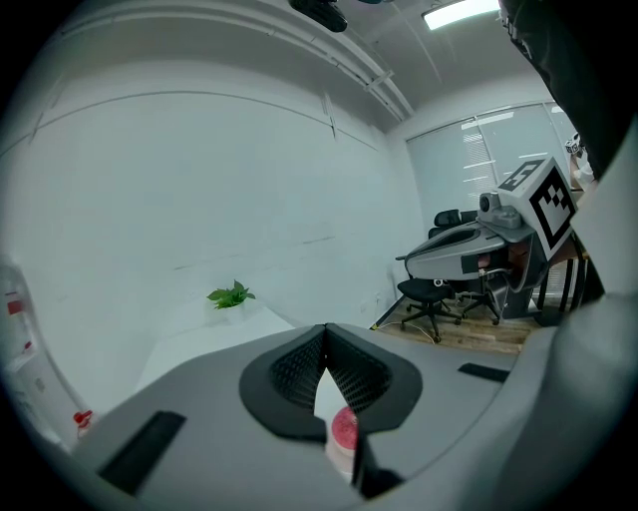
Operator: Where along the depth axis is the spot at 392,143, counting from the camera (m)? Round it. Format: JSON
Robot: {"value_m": 2.0}
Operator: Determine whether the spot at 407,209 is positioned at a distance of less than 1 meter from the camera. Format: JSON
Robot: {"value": false}
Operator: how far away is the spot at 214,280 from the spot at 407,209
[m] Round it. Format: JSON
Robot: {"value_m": 2.6}
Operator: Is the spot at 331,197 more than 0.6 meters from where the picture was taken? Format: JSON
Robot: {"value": true}
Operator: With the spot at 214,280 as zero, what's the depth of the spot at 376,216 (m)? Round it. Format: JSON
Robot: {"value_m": 1.0}
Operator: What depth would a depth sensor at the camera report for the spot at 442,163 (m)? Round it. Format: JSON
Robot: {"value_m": 1.6}
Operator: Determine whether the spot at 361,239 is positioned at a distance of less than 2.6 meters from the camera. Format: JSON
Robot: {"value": true}
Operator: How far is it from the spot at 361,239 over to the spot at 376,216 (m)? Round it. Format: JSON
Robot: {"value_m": 0.4}
